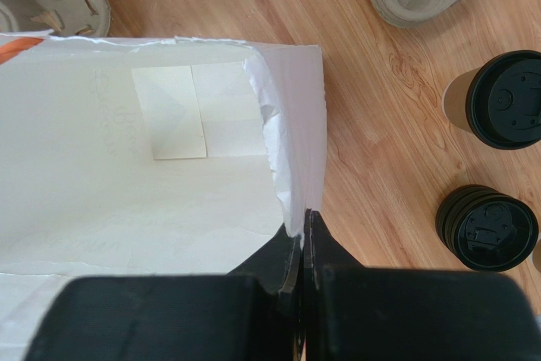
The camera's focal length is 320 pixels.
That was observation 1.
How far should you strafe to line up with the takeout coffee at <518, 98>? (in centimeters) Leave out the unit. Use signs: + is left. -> -19.0
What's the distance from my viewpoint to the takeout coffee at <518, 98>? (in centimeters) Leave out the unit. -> 28.3
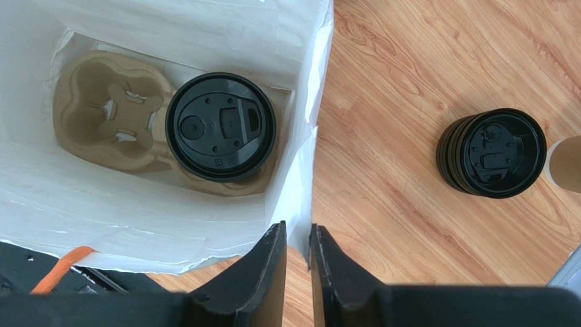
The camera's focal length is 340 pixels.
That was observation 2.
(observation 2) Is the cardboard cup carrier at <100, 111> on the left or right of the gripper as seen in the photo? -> left
